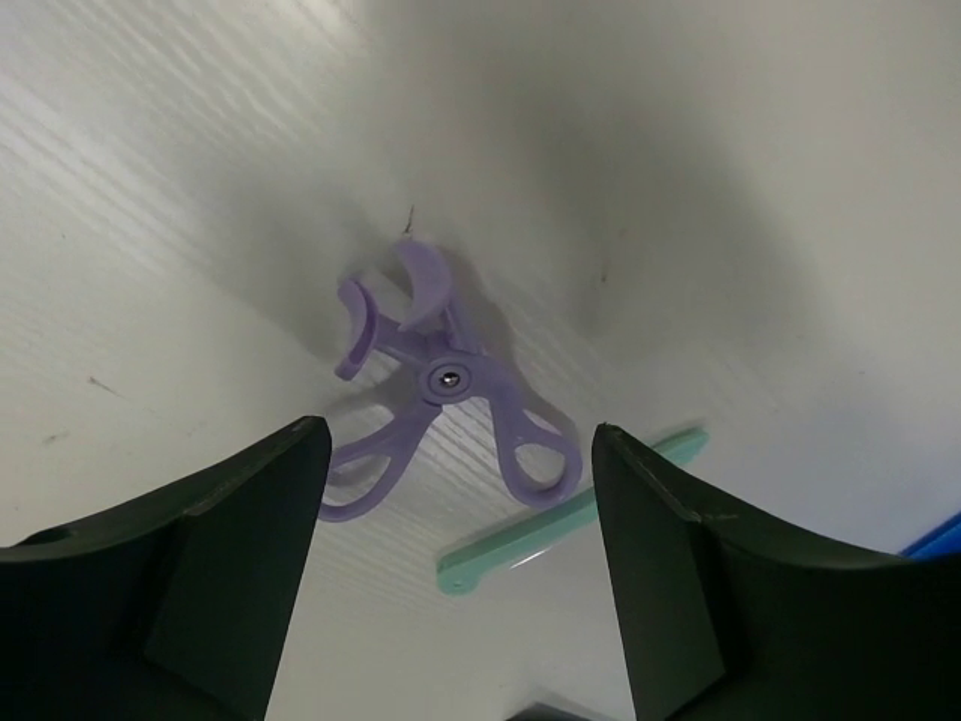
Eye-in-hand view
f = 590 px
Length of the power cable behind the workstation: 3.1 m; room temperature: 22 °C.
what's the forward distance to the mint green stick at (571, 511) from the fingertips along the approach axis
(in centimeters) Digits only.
0.7
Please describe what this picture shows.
The picture shows a purple scissor-like tool with looped handles and a slender green object on a pale surface, with two dark gripper fingers at the lower edge and a bit of blue at the right.
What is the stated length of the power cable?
3.1 m
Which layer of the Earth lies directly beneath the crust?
The mantle lies directly beneath the crust.
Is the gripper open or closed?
It is open.
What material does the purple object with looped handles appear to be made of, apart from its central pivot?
It appears to be plastic.
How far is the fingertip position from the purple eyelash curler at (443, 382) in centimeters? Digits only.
1.4
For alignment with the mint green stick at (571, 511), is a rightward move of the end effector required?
yep
